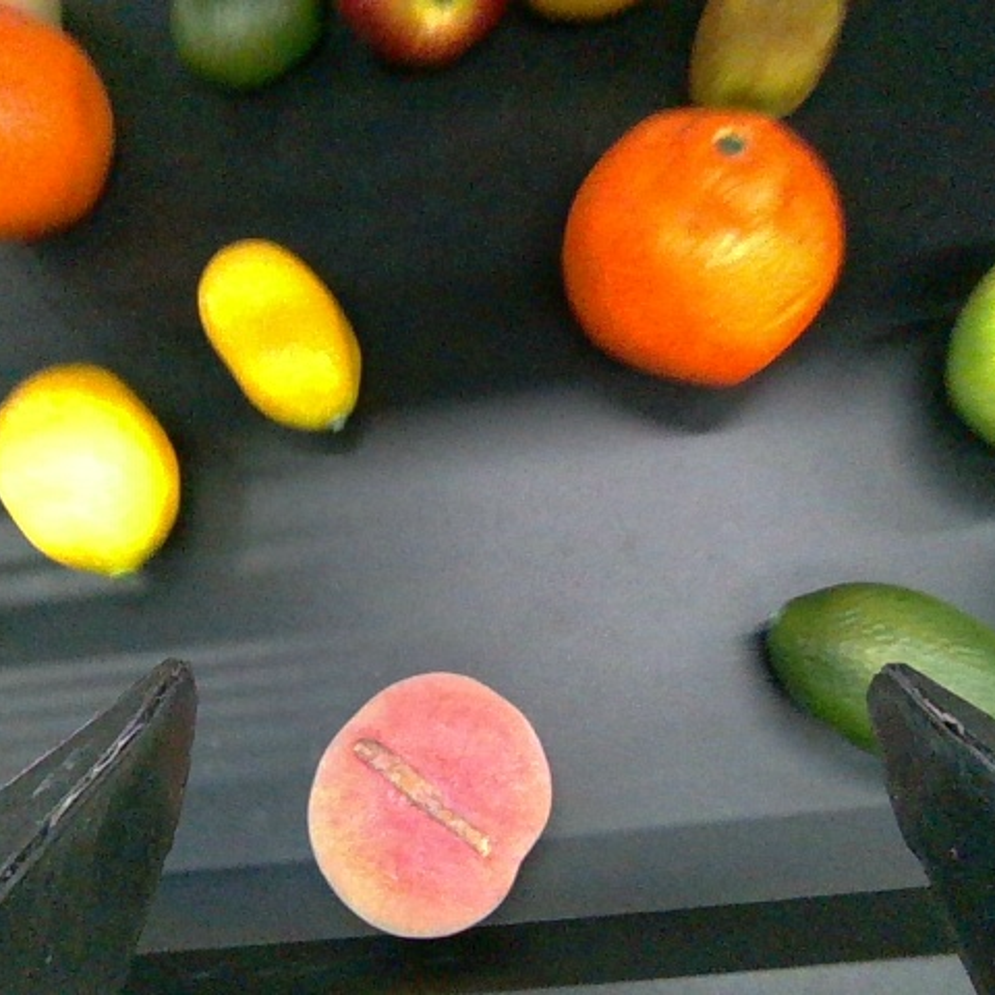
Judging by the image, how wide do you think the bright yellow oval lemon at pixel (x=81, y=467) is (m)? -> Approx. 0.080 m.
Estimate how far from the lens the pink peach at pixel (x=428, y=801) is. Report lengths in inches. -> Approx. 9.9 in.
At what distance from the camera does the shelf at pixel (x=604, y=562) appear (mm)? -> Approx. 299 mm.
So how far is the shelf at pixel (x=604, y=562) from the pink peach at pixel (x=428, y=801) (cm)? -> Approx. 10.4 cm.
